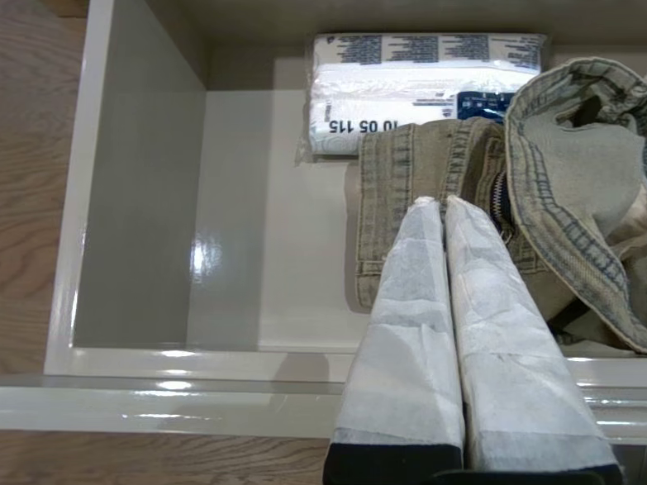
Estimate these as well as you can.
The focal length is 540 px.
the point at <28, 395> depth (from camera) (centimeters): 25
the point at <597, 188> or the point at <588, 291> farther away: point at <597, 188>
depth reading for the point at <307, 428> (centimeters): 22
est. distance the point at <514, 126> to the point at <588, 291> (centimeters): 13
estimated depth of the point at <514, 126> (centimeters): 32
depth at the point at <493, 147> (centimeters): 37
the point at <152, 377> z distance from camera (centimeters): 28
